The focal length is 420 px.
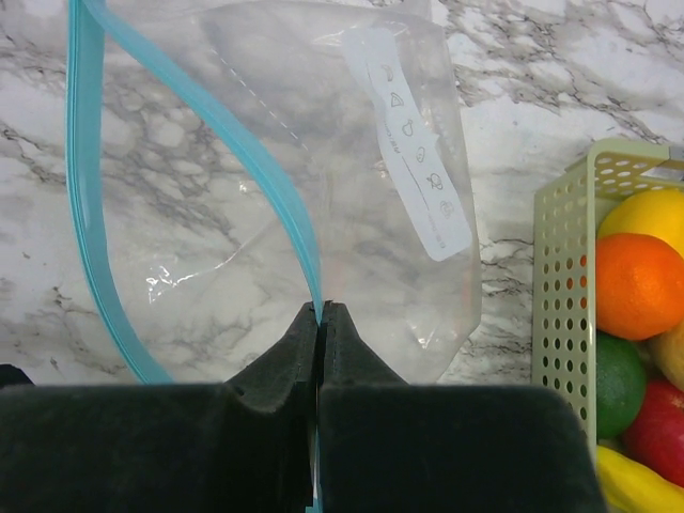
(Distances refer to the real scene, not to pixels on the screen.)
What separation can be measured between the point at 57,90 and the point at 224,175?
0.488 ft

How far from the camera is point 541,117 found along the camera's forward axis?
15.20 inches

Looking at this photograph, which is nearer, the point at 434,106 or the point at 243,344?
the point at 243,344

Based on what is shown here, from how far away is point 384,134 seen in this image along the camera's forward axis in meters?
0.361

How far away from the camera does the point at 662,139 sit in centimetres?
40.1

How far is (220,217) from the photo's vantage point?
33.4 cm

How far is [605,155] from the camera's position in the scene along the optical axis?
0.300 m

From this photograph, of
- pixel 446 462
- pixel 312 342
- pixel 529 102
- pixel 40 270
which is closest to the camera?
pixel 446 462

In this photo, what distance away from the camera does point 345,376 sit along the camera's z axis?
8.3cm

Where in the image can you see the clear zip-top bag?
[353,215]

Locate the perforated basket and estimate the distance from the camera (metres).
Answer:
(556, 278), 0.325 metres

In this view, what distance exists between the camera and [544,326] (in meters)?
0.338

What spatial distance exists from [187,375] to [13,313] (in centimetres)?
13.4

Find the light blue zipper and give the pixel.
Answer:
(280, 182)

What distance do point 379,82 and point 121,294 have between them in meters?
0.276

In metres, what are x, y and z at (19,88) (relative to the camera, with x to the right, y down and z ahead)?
(-0.257, -0.135, 0.326)

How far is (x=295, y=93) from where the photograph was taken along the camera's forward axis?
14.03 inches

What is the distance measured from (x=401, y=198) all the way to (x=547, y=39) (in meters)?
0.222

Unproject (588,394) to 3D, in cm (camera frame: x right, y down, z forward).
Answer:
(15.9, 8.8, 27.0)

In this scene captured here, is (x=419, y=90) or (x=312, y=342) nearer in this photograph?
(x=312, y=342)
